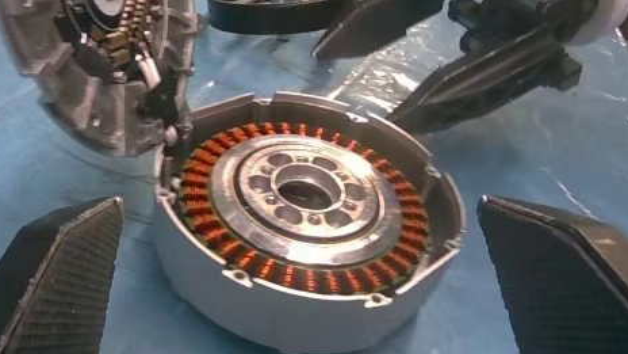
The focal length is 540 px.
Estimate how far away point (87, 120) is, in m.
0.12
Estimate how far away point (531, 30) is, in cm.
21.3
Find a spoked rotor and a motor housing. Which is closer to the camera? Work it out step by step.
Spoked rotor: at (284, 0), depth ≈ 26.8 cm
Motor housing: at (306, 225), depth ≈ 14.5 cm
Depths: 14.5 < 26.8
Closer: motor housing
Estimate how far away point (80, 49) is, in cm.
12.6
